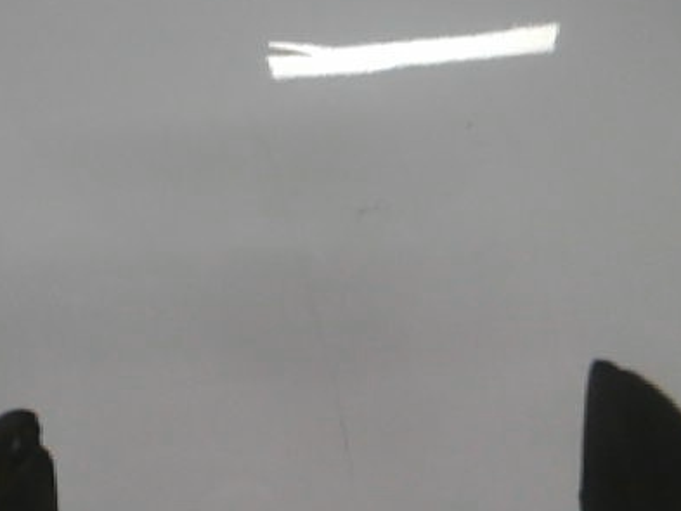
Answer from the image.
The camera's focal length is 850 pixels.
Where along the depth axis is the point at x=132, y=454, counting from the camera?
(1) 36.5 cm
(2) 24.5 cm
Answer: (1)
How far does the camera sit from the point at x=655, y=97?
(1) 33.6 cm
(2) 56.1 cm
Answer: (1)
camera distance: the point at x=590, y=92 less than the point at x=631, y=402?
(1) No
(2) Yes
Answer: (1)
